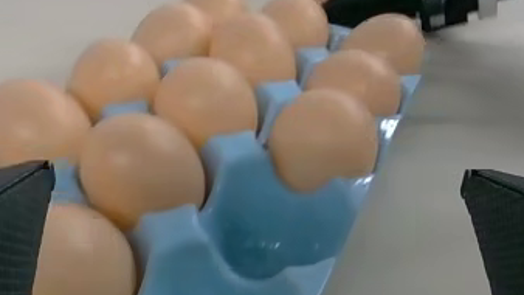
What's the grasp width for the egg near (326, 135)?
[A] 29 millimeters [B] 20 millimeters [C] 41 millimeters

C

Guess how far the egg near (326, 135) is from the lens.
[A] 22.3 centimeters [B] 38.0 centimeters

A

